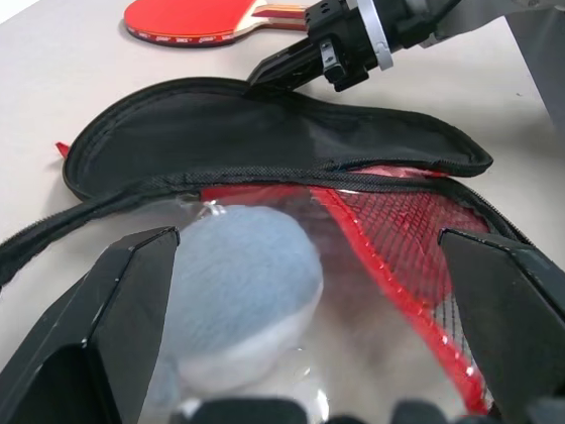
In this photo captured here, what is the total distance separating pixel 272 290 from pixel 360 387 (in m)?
0.065

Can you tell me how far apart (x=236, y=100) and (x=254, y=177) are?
167 mm

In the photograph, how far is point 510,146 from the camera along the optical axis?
0.299m

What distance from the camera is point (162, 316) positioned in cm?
8.8

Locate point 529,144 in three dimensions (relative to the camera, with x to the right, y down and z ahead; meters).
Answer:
(0.187, -0.051, 0.300)

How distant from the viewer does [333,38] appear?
0.926ft

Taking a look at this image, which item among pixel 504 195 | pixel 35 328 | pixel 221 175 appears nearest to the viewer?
pixel 35 328

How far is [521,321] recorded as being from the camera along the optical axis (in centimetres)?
7.1

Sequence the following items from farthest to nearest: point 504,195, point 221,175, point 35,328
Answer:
point 504,195 → point 221,175 → point 35,328

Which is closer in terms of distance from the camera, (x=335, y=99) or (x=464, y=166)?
(x=464, y=166)

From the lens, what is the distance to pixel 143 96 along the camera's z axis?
314 millimetres

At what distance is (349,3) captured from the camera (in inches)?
10.77

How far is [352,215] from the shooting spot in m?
0.195

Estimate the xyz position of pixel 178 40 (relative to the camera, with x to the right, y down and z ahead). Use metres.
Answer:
(-0.114, -0.186, 0.426)

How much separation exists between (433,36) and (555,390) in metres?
0.272

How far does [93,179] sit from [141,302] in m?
0.207

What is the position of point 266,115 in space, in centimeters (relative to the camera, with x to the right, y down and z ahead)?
(-1.2, -7.6, 31.3)

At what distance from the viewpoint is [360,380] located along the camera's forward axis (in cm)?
18.0

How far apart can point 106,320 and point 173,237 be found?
4.0 cm

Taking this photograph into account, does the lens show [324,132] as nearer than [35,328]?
No

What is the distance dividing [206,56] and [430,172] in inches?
11.49

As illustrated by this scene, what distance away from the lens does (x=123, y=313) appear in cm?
6.7

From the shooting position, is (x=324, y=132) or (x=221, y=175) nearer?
(x=221, y=175)
